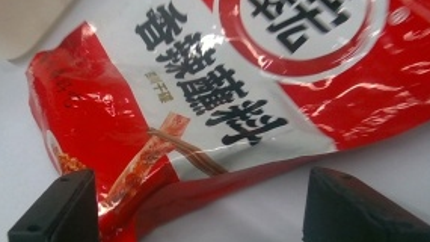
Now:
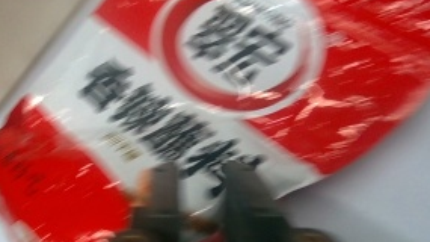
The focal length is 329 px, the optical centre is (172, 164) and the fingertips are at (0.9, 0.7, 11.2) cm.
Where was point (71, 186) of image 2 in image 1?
[104, 111]
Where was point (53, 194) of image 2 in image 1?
[86, 113]
